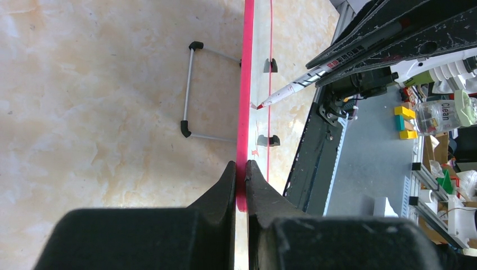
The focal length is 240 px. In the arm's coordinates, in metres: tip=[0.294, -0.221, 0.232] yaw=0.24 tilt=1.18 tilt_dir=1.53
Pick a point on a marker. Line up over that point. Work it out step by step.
Marker: at (385, 33)
Where the gripper would land: (153, 179)
Error right in the image ~ 0.077 m
Error up in the image ~ 0.089 m
Image right, in the arm's axes = (cos(yaw), sin(yaw)) = (cos(0.24), sin(0.24)) = (0.971, 0.238)
Image up, in the arm's axes = (-sin(yaw), cos(yaw)) = (-0.238, 0.971)
Move = error right * image right + error up * image up = 0.077 * (0.971, 0.238) + 0.089 * (-0.238, 0.971) = (0.054, 0.105) m
Target = tip + move = (0.294, -0.221) + (0.054, 0.105) = (0.348, -0.116) m
Distance to move = sqrt(0.054**2 + 0.105**2) = 0.118 m
Already lined up (within 0.02 m)? 0.118 >= 0.02, so no
